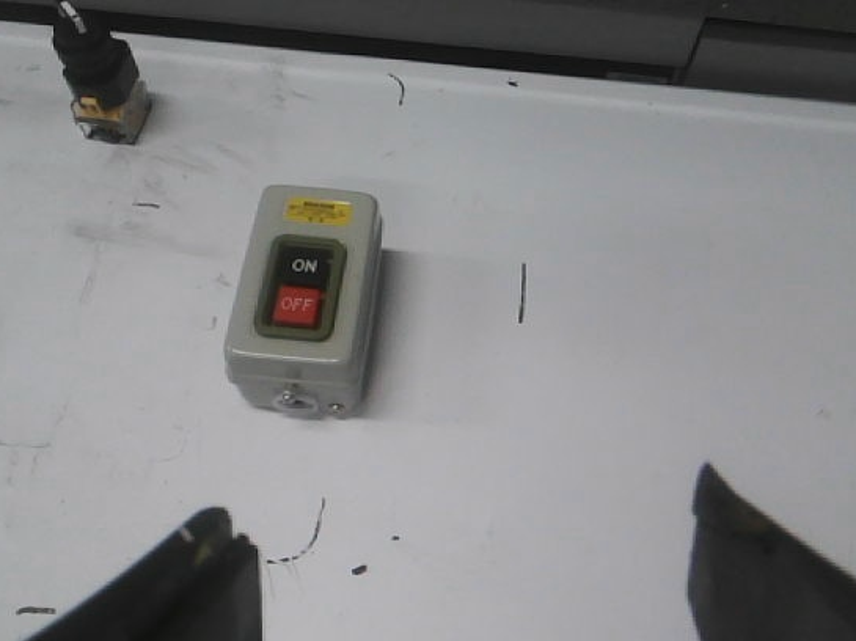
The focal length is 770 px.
### Tell me whether the grey switch box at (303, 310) is left or right of the end effector.
Left

### 94 mm forward along the gripper axis — would that still leave it short of the grey switch box?
Yes

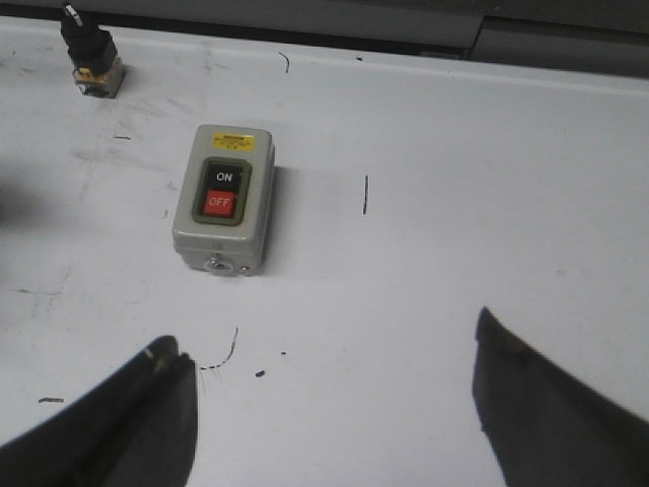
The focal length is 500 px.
### Tell me whether the grey switch box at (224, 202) is left or right of the end effector.
Left

### 410 mm forward along the gripper axis — would that still leave it short of the grey switch box?
No

